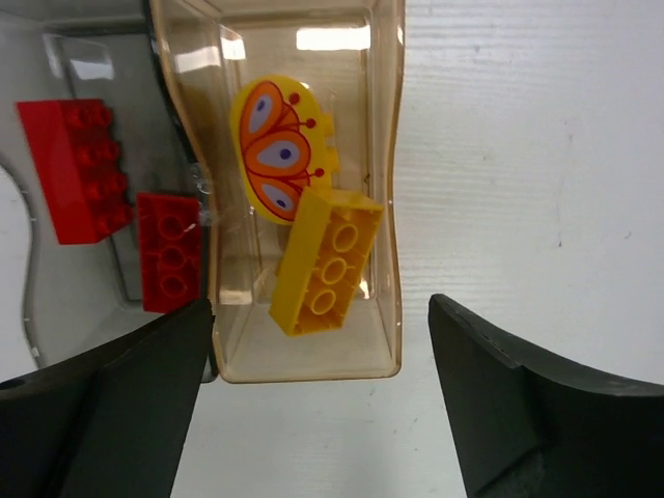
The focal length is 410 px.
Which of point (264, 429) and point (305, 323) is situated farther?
point (264, 429)

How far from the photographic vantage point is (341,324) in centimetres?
19.5

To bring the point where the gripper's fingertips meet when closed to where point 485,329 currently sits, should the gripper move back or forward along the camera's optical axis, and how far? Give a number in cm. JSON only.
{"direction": "back", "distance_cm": 4.3}

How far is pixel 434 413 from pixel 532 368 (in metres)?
0.21

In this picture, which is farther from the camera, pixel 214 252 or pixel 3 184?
pixel 3 184

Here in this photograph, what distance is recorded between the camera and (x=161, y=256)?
0.665ft

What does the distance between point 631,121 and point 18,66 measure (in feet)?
0.98

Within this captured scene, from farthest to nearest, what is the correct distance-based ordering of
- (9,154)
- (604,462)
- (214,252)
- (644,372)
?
(644,372) → (9,154) → (214,252) → (604,462)

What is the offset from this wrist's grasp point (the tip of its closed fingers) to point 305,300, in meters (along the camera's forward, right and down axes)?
(0.029, -0.007, 0.002)

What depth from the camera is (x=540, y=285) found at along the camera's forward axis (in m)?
0.24

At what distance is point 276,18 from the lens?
0.608 ft

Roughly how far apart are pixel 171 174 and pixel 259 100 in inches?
2.87

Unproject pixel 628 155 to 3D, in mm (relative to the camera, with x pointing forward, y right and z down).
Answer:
(211, 153, -50)

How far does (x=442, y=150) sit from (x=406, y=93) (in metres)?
0.03

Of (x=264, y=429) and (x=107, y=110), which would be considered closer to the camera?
(x=107, y=110)

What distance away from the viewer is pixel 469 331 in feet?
0.35

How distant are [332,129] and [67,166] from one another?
0.12 metres

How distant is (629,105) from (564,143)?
34 mm

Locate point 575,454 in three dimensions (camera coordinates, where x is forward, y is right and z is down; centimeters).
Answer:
(6.1, 3.6, 3.1)

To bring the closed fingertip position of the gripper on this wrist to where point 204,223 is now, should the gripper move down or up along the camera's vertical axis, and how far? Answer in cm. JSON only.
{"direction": "up", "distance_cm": 3.1}

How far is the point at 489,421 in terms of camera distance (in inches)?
3.67

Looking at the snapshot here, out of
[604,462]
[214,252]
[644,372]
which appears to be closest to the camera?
[604,462]

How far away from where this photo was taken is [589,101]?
20.0 centimetres

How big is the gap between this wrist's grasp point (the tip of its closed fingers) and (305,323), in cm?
3.8

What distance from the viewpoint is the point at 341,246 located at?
0.17m

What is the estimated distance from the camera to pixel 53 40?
7.37 inches

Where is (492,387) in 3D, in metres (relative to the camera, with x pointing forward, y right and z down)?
(0.091, 0.035, 0.030)
